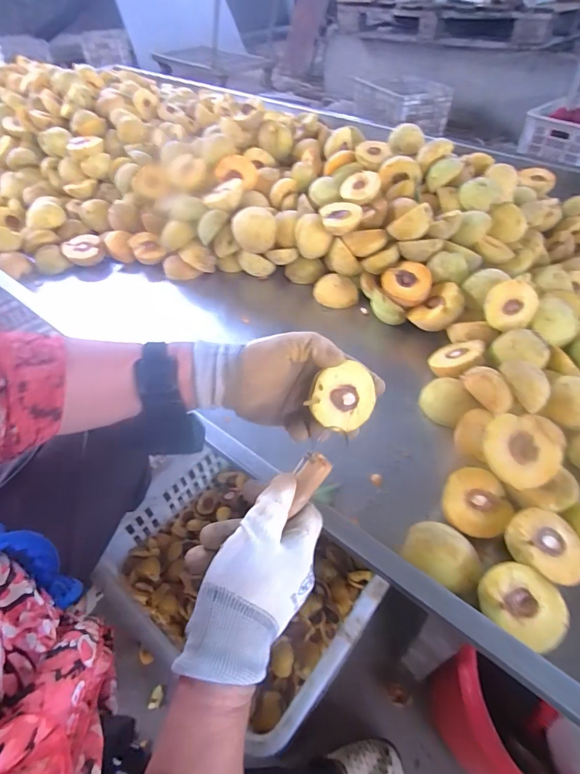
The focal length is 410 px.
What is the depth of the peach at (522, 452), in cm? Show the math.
Endpoints: (483, 452), (563, 452)
True span: about 8.3 cm
Span in pixels = 563 - 483 = 80 px
Depth = focal length * true span / span in pixels = 410 * 8.3 / 80 = 42.5 cm
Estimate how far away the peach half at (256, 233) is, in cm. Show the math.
Endpoints: (253, 206), (253, 253)
True span: about 8.0 cm
Span in pixels = 253 - 206 = 47 px
Depth = focal length * true span / span in pixels = 410 * 8.0 / 47 = 69.8 cm
